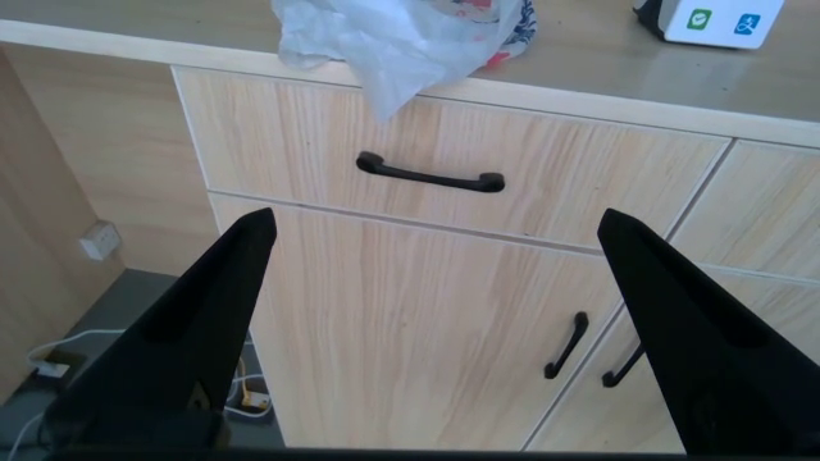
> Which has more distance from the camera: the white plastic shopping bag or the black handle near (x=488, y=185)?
the black handle
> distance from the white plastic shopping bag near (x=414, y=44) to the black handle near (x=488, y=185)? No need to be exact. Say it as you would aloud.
thirteen centimetres
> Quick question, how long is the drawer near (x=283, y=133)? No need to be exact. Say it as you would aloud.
forty-three centimetres
